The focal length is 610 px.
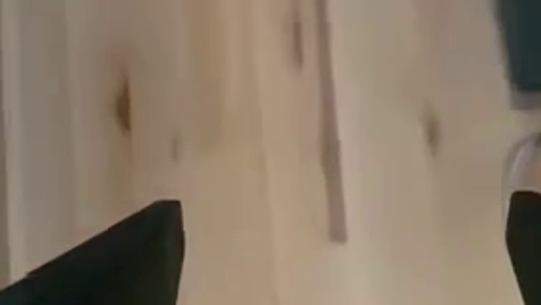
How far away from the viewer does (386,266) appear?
0.324 metres

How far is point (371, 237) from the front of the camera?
32.7 centimetres

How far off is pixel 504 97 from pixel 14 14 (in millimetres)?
320

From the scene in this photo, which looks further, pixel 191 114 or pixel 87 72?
pixel 87 72

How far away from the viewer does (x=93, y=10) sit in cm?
39.5

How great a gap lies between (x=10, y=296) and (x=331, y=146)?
272mm

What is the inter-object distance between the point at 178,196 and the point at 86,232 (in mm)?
70

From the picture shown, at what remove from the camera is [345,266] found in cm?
33.2

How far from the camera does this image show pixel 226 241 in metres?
0.358

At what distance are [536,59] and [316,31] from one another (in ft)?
0.465

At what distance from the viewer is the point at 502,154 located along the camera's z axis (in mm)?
304

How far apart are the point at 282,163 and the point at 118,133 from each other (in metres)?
0.111

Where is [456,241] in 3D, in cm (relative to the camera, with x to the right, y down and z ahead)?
(9.5, 4.5, 31.2)

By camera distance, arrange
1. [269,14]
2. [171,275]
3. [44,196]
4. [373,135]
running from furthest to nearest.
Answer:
1. [44,196]
2. [269,14]
3. [373,135]
4. [171,275]

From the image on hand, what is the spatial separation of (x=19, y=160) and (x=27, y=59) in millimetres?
67

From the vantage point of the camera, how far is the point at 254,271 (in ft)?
1.153

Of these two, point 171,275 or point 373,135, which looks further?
point 373,135

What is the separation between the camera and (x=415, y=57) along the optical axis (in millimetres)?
320

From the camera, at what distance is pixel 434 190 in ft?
1.036

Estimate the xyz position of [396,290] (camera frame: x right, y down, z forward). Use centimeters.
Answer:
(6.6, 7.2, 32.2)

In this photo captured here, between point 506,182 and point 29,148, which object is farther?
point 29,148

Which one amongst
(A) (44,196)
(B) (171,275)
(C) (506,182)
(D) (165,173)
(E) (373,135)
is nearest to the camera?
(B) (171,275)

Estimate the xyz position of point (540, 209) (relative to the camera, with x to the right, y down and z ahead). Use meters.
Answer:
(0.044, 0.009, 0.098)
